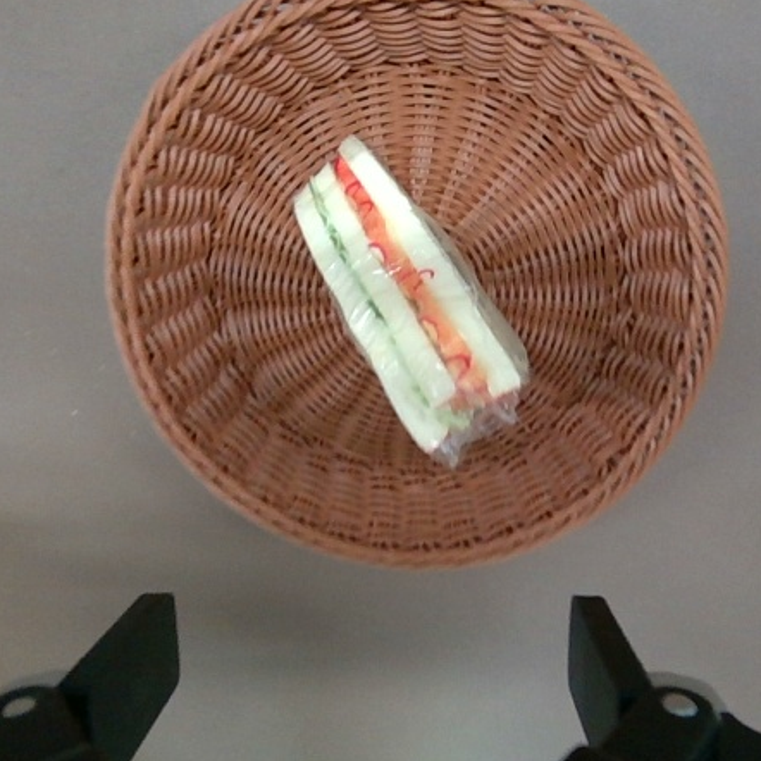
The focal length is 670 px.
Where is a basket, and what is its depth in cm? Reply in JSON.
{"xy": [217, 434], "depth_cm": 36.0}
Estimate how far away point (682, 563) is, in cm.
42.7
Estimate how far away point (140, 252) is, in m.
0.315
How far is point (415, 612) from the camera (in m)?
0.446
